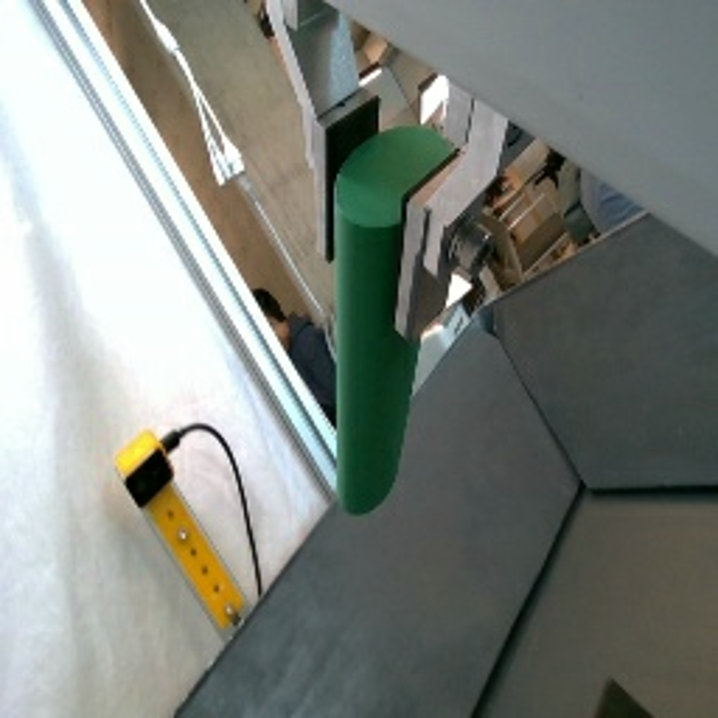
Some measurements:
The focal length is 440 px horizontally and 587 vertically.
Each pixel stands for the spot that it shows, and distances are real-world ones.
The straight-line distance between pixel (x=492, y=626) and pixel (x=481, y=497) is 105 millimeters.
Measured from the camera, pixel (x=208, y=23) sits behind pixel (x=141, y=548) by 2660 millimeters.
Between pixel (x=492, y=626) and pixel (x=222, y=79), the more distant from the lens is pixel (x=222, y=79).
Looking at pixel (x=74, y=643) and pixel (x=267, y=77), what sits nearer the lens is pixel (x=74, y=643).
